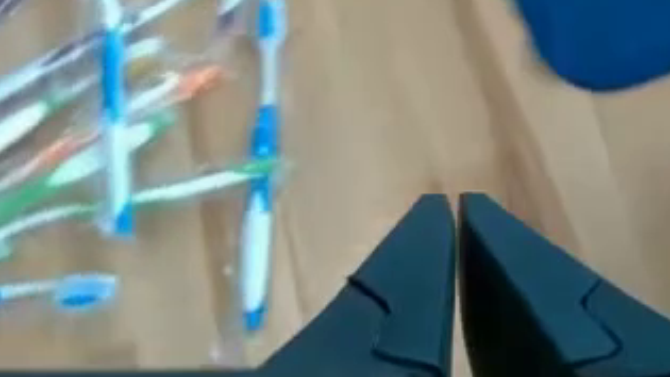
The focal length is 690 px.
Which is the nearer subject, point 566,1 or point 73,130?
point 566,1

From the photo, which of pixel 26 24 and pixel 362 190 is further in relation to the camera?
pixel 26 24

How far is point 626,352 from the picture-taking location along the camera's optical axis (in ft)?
0.20

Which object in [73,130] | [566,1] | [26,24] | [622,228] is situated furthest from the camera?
[26,24]

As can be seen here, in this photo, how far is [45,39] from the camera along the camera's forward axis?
0.42m

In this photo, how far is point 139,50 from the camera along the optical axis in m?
0.40

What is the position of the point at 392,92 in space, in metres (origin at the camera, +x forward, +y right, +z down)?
(0.380, 0.032, -0.053)

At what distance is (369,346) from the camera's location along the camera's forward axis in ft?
0.21

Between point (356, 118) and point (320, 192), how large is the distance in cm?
4.5

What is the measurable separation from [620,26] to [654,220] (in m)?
0.11

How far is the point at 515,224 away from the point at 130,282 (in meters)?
0.32

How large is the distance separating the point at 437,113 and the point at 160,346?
187mm

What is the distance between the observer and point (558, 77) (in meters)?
0.36

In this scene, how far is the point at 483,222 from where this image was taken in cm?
9.4

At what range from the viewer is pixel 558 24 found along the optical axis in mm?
369

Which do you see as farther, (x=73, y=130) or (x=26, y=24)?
(x=26, y=24)

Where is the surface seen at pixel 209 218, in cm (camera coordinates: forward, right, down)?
(38.3, -6.6, 1.5)

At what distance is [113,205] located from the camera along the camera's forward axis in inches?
14.54

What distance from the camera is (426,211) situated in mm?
97

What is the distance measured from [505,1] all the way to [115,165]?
23.0 cm

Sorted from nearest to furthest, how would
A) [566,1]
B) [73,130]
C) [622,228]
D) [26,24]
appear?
[622,228], [566,1], [73,130], [26,24]

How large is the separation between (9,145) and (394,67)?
0.717 ft

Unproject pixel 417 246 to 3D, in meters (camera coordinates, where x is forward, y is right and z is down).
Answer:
(0.086, 0.010, 0.007)
